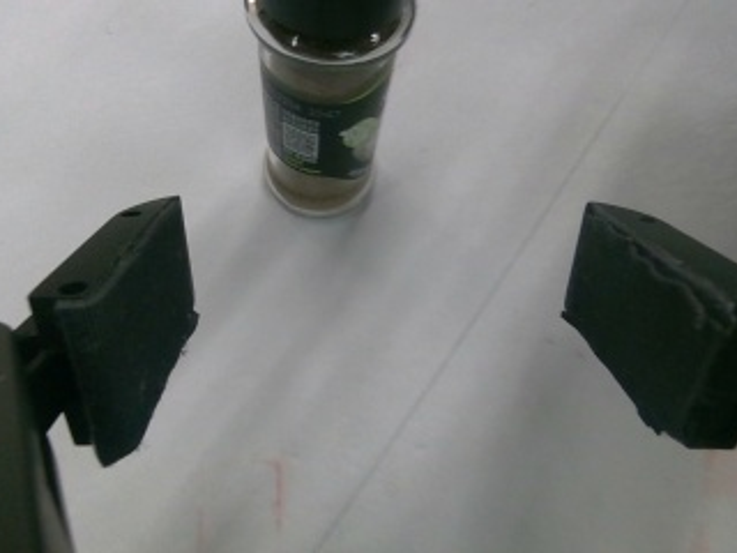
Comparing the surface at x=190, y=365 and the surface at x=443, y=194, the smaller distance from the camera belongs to the surface at x=190, y=365.
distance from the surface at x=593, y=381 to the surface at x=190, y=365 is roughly 134 mm
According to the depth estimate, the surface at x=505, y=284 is 182 mm from the camera.
